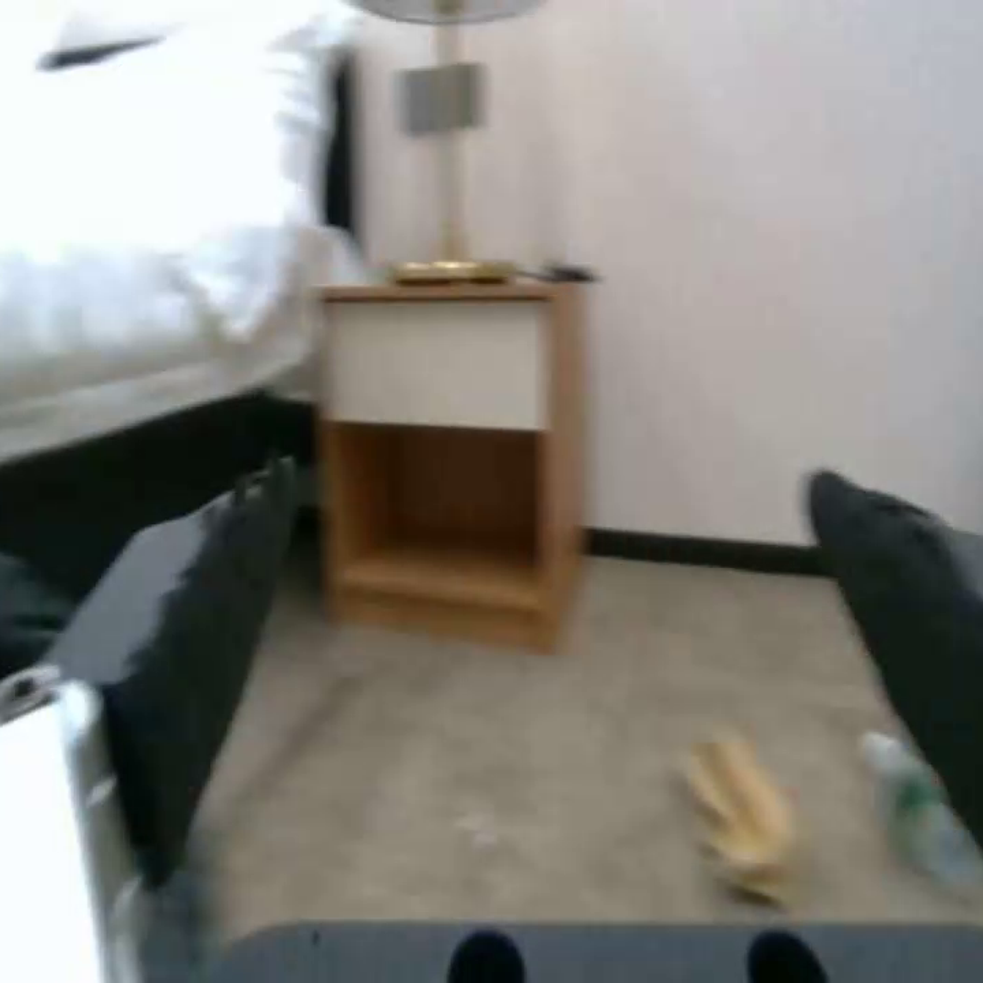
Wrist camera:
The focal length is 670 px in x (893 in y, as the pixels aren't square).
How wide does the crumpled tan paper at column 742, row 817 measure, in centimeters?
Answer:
About 10.5 cm.
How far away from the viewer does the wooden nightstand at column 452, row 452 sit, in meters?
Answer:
1.382 m.
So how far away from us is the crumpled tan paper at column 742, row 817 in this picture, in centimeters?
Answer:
Somewhere near 67.6 cm.
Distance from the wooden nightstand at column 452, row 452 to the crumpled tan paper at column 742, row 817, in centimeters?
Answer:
84.5 cm or so.
